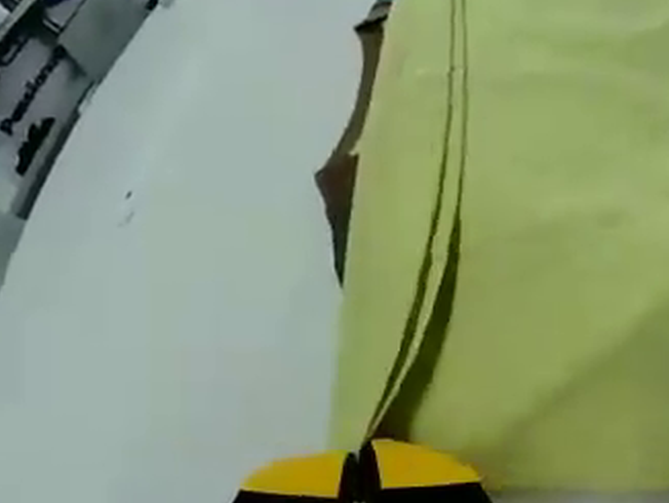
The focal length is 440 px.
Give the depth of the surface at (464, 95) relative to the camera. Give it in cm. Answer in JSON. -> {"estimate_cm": 16.8}
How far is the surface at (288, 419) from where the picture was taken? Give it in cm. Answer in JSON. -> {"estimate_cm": 15.9}
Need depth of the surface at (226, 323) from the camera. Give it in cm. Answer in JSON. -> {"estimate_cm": 20.5}
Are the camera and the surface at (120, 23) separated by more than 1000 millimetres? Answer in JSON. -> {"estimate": true}
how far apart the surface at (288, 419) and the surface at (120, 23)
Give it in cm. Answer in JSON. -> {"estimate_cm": 239.6}
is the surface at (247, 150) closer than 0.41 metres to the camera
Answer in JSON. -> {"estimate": true}
